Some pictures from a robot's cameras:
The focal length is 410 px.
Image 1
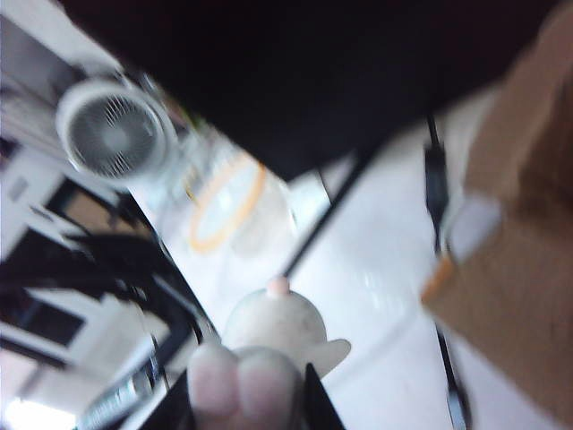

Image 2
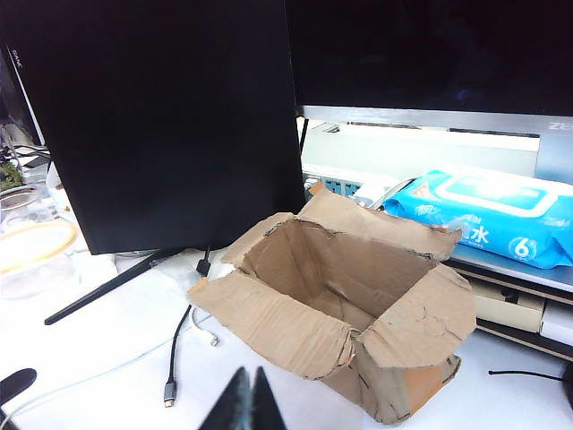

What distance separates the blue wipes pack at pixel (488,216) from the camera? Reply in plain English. 0.432 m, roughly.
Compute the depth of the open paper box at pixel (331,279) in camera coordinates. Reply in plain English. I'd estimate 0.519 m.
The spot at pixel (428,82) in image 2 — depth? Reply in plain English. The spot at pixel (428,82) in image 2 sits about 0.465 m away.
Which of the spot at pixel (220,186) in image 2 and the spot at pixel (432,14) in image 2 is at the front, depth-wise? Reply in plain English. The spot at pixel (432,14) in image 2 is nearer.
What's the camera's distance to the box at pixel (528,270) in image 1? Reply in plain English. It's 0.175 m away.
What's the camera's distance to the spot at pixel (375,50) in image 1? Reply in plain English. Approximately 0.345 m.
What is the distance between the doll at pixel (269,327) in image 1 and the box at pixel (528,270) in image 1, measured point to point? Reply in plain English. About 0.122 m.
